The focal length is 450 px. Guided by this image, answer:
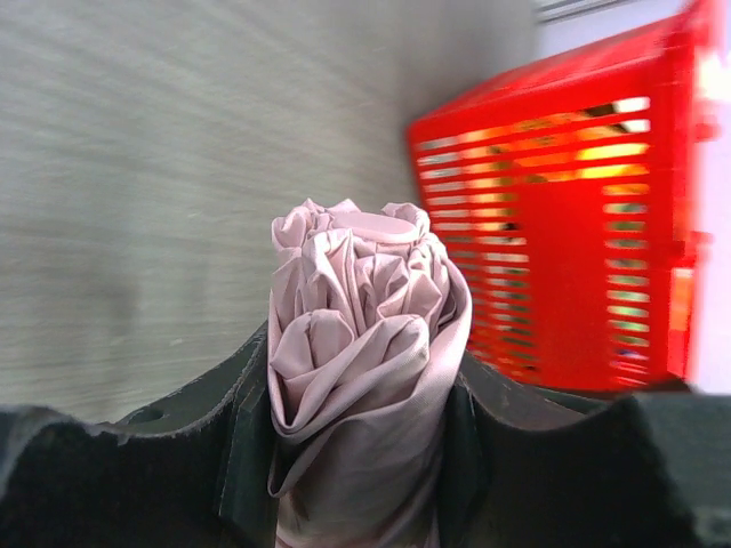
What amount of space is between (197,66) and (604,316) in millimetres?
374

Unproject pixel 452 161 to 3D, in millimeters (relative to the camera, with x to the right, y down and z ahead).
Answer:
(80, -107, 417)

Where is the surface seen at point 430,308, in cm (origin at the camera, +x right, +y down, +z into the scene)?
(1.5, 0.8, 10.6)

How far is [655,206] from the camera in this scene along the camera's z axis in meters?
0.32

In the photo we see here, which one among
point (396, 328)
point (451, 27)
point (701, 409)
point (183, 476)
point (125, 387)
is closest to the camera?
point (701, 409)

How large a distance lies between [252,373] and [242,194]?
0.23m

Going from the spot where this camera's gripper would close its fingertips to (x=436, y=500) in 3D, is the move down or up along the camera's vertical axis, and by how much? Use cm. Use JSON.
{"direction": "down", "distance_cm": 3.7}

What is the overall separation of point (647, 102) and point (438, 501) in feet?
0.98

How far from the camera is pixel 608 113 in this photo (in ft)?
1.03

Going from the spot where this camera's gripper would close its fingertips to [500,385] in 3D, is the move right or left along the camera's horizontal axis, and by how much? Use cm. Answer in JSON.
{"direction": "right", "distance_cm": 3.0}

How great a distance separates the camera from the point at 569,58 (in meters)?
0.44

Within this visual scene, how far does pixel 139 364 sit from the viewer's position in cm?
25.2

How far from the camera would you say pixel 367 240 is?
11.5cm

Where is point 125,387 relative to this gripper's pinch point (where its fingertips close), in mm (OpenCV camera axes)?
(-130, 43, 97)

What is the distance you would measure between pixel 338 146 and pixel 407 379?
0.31 meters

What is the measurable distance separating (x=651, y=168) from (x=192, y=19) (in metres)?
0.32

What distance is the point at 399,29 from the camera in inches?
16.91

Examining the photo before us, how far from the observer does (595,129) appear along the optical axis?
1.062 ft

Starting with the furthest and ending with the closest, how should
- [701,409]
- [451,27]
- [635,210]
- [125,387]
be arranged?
[451,27]
[635,210]
[125,387]
[701,409]

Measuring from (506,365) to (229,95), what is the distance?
0.40m

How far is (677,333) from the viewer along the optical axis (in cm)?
35.8

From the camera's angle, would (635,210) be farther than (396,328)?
Yes

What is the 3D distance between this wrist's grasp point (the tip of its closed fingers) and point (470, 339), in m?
0.40

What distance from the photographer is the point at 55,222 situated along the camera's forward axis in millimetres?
216

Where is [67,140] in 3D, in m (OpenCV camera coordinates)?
(-0.147, -0.066, 0.218)

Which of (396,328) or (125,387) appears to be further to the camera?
(125,387)

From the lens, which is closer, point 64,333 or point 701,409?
point 701,409
